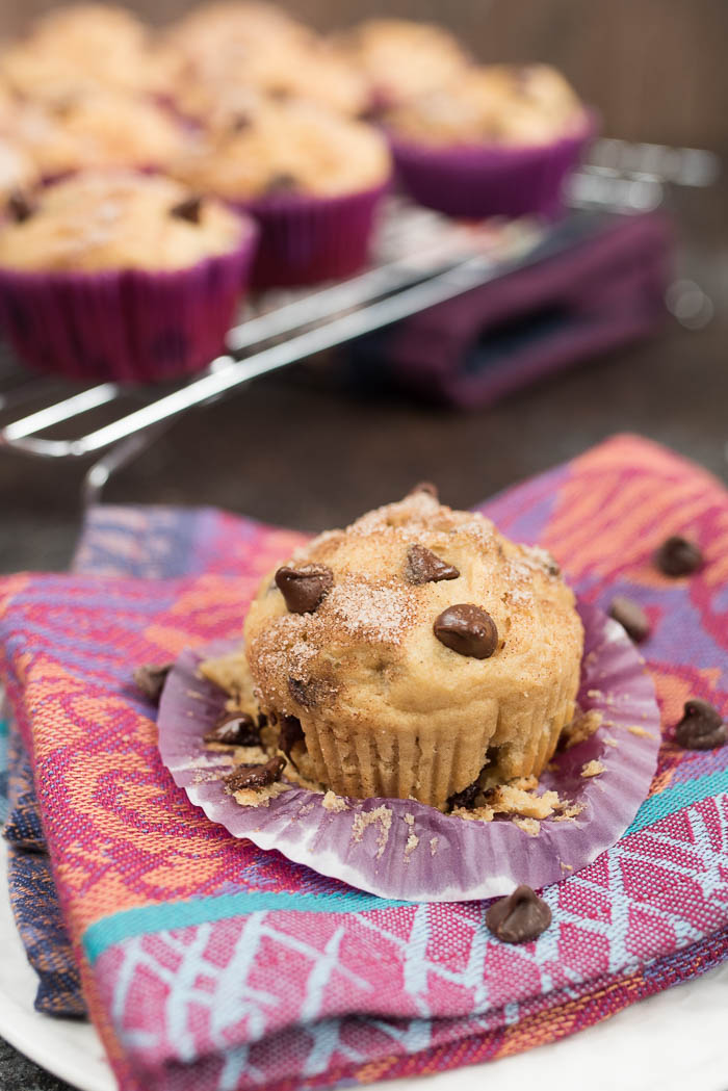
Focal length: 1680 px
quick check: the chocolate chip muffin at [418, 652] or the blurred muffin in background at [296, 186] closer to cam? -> chocolate chip muffin
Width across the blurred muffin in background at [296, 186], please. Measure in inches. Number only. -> 2.7
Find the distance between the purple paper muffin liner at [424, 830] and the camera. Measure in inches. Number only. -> 12.8
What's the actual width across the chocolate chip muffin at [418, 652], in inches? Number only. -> 2.7
